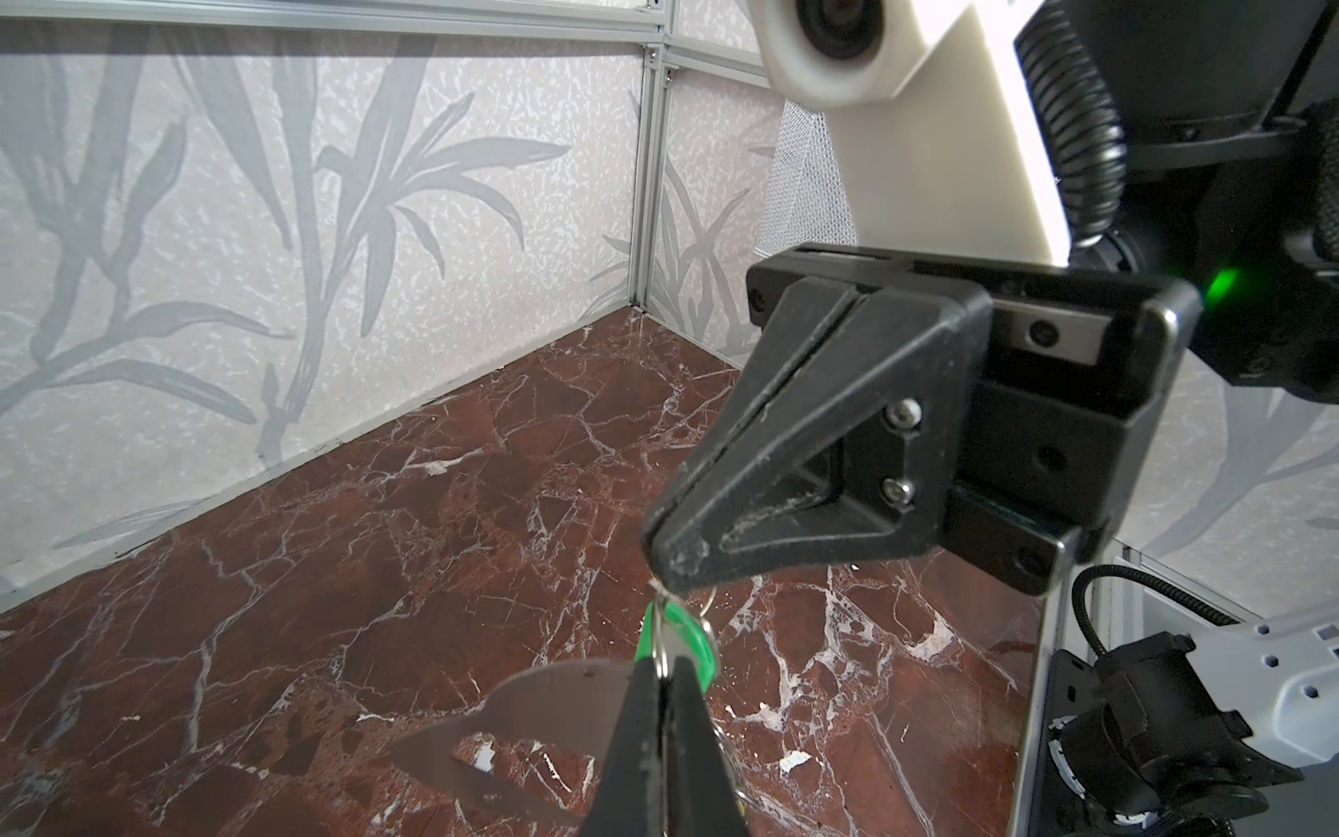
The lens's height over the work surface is 43.0 centimetres.
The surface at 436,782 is 0.0 centimetres above the work surface.
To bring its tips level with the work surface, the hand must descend 33.1 centimetres.
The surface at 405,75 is 32.7 centimetres above the work surface.
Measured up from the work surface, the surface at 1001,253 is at 39.4 centimetres.
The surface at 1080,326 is 39.1 centimetres above the work surface.
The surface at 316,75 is 32.9 centimetres above the work surface.
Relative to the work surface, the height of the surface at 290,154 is 27.3 centimetres.
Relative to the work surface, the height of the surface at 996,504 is 34.9 centimetres.
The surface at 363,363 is 5.5 centimetres above the work surface.
